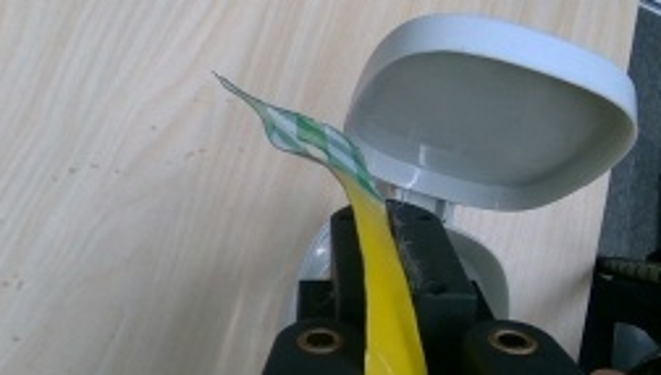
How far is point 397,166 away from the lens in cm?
20.0

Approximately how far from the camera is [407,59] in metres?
0.141

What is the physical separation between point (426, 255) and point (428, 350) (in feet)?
0.060

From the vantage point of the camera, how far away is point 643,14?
1.263m

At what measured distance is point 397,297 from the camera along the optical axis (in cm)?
8.3

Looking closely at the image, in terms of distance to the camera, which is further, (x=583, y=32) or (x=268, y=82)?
(x=583, y=32)

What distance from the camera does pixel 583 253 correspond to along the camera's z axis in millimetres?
323

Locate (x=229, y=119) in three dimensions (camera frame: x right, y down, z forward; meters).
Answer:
(-0.055, -0.037, 0.311)

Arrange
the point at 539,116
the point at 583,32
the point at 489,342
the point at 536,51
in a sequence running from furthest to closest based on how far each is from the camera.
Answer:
the point at 583,32, the point at 539,116, the point at 536,51, the point at 489,342

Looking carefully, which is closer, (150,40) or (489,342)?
(489,342)

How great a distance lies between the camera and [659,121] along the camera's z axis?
118.3 centimetres

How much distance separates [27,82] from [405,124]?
0.219 m

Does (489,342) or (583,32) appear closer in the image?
(489,342)

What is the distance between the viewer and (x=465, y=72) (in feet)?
0.488

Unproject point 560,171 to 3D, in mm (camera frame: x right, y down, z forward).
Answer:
(73, -5, 181)

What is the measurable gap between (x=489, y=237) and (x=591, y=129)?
163 mm

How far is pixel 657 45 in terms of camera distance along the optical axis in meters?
1.246

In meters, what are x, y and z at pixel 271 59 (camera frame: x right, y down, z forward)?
(-0.034, -0.073, 0.328)

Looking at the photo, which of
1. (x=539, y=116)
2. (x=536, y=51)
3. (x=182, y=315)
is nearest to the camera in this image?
(x=536, y=51)

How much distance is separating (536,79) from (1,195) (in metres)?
0.252

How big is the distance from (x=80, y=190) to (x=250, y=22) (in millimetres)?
134

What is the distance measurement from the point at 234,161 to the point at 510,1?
8.30 inches

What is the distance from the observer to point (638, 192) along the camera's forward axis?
111.9 cm
